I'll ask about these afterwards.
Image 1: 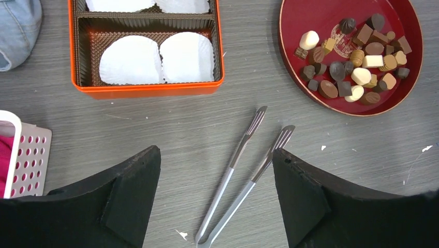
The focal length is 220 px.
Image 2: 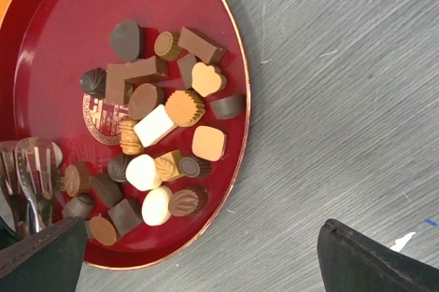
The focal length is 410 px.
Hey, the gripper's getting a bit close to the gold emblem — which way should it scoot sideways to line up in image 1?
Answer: right
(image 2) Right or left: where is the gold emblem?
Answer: left
